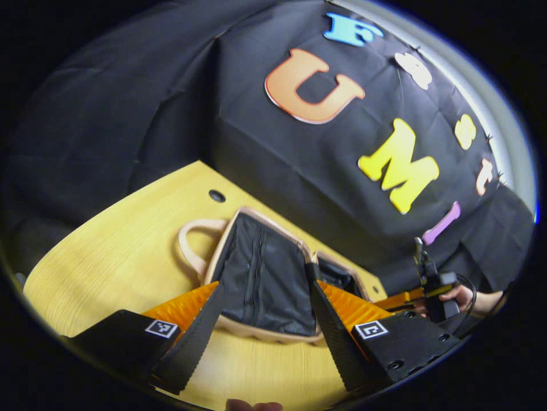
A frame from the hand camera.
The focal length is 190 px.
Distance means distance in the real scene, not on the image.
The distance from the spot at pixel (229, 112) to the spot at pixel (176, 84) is 22.1 cm.
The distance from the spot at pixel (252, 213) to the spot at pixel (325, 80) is 50.1 cm.
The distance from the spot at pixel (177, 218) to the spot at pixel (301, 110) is 46.6 cm.
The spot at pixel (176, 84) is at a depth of 37.4 cm.
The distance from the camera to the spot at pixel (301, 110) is 46.5 cm.
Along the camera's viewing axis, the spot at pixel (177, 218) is 31.2 cm out.
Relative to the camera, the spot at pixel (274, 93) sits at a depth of 44.1 cm.
